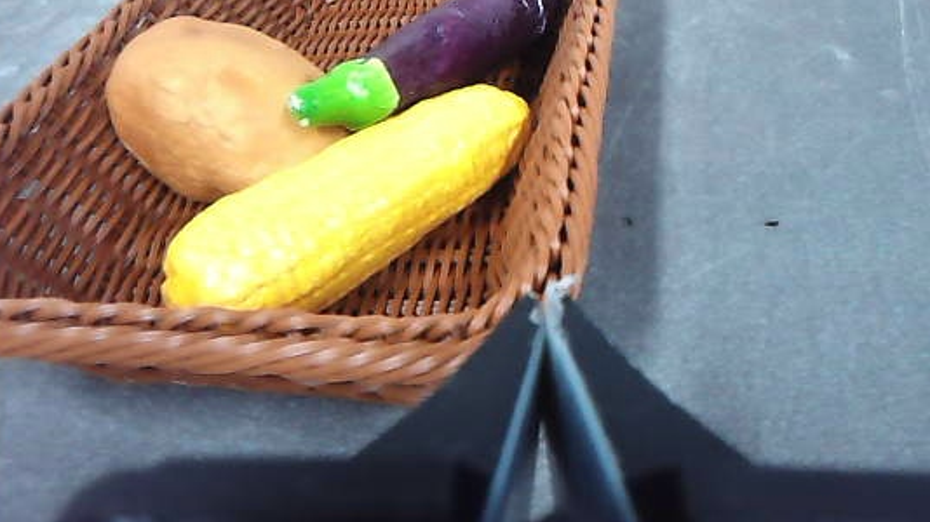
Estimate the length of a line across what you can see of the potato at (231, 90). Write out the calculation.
True size ≈ 6.5 cm
Endpoints: (122, 142), (302, 57)
Apparent size = √((302 - 122)² + (142 - 57)²) = 199 px
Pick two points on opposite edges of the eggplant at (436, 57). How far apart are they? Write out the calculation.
True size ≈ 2.8 cm
Endpoints: (413, 21), (456, 87)
Apparent size = √((456 - 413)² + (87 - 21)²) = 79 px
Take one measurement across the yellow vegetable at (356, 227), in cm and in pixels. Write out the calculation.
True size ≈ 4.1 cm
Endpoints: (320, 152), (378, 271)
Apparent size = √((378 - 320)² + (271 - 152)²) = 132 px
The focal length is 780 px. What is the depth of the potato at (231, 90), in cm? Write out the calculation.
Distance from the camera = focal length × true size / apparent size = 780 × 6.5 / 199 = 25.5 cm
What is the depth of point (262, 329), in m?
0.18
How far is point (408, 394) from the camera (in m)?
0.20
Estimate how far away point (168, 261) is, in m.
0.22
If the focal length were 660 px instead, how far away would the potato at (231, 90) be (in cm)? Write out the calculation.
Distance from the camera = focal length × true size / apparent size = 660 × 6.5 / 199 = 21.6 cm
